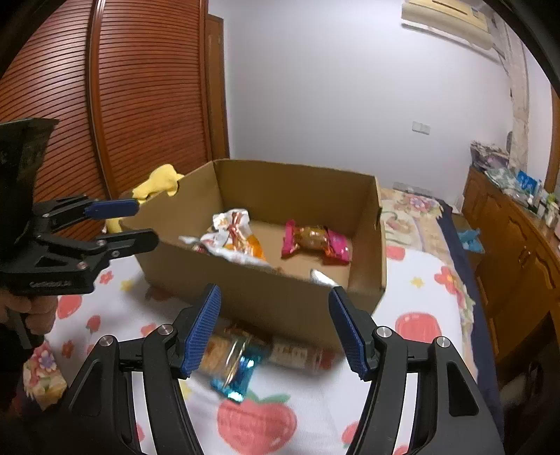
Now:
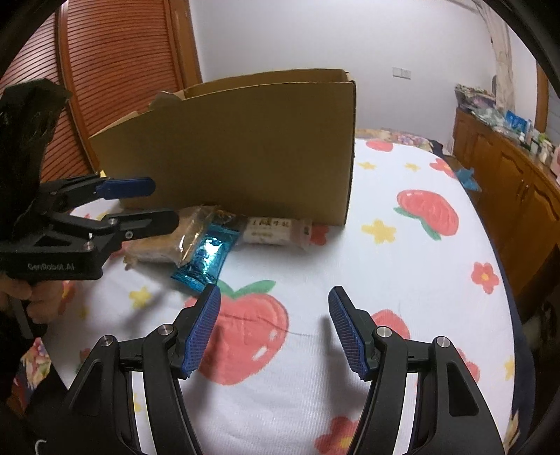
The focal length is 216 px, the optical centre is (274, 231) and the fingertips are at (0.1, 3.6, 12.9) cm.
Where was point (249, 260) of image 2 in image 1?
[271, 375]
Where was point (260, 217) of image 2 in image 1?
[283, 343]
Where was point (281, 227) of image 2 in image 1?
[299, 357]
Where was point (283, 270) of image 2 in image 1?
[296, 386]
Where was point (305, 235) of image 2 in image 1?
[316, 363]
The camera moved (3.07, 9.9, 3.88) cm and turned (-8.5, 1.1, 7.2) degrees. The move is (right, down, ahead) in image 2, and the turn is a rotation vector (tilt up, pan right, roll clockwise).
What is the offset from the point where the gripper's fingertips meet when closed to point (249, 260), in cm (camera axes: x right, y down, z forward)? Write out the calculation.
In image 1: (271, 375)
Lens distortion: too large to triangulate
Estimated depth ≈ 17.3 cm
Right of the camera = (x − centre x) × depth ÷ focal length = (249 − 274) × 17.3 ÷ 216 = -2.0 cm
Down from the camera = (y − centre y) × depth ÷ focal length = (260 − 231) × 17.3 ÷ 216 = 2.3 cm
From the fingertips = (right, down, depth) − fingertips = (-2.0, 2.3, 17.3) − (0.1, 3.6, 12.9) = (-2.1, -1.3, 4.4) cm
Between the fingers? no
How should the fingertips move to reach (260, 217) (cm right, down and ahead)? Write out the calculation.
In image 1: (283, 343)
Lens distortion: too large to triangulate
Estimated depth ≈ 18.7 cm
Right of the camera = (x − centre x) × depth ÷ focal length = (260 − 274) × 18.7 ÷ 216 = -1.2 cm
Down from the camera = (y − centre y) × depth ÷ focal length = (217 − 231) × 18.7 ÷ 216 = -1.2 cm
From the fingertips = (right, down, depth) − fingertips = (-1.2, -1.2, 18.7) − (0.1, 3.6, 12.9) = (-1.3, -4.8, 5.8) cm
Between the fingers? no
